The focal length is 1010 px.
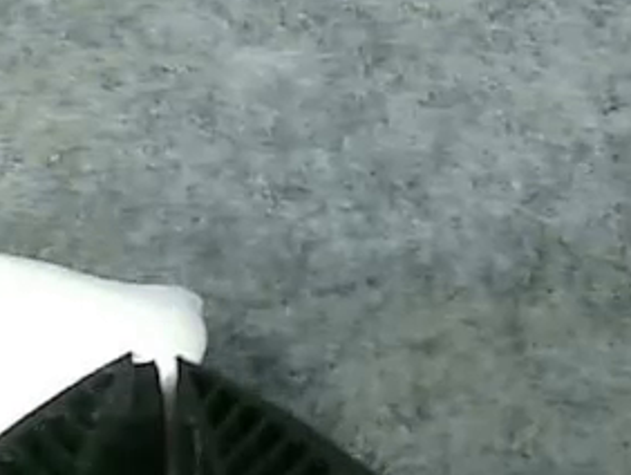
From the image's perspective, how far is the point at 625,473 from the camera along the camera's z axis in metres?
0.15

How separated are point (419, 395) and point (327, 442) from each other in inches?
1.41

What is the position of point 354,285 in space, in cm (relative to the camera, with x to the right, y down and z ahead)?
(0.6, 0.7, 15.4)

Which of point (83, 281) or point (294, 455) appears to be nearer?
point (294, 455)

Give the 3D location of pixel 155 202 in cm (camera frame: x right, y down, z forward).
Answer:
(-2.5, -0.5, 15.6)

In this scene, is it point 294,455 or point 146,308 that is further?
point 146,308

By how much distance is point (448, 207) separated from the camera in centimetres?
15.6

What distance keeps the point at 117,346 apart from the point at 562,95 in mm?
78

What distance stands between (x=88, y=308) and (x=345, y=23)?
61mm

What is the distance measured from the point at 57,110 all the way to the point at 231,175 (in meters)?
0.03

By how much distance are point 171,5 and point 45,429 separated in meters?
0.08

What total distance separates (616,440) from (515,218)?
0.114 feet

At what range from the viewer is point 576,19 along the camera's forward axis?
0.16 m

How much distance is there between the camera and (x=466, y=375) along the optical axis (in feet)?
0.49

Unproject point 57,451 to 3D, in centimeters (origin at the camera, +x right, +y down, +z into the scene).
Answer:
(-2.9, 2.4, 11.2)

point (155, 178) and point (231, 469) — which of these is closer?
point (231, 469)

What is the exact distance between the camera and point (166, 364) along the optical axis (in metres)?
0.14

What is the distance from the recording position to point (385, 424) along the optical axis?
150mm

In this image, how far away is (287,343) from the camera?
15.3 centimetres

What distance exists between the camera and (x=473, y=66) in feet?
0.53

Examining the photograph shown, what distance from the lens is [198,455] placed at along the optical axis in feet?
0.39
